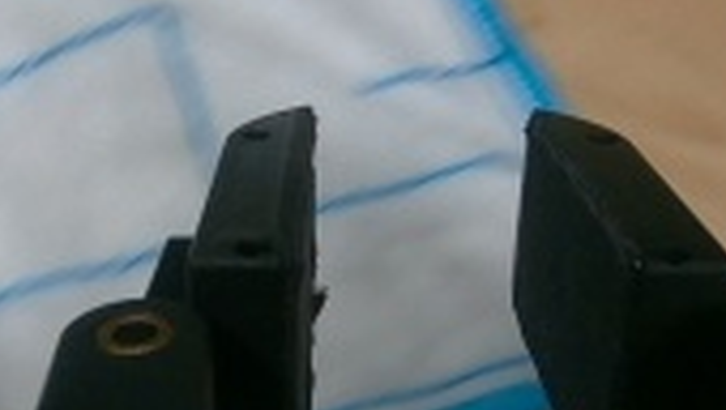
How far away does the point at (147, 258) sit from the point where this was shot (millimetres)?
It's 176 mm away.
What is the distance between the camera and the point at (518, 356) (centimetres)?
It's 18.1 cm away.
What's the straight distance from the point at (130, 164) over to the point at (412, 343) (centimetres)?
~6.6 cm
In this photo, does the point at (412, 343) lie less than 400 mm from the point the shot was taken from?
yep
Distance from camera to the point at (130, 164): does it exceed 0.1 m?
yep
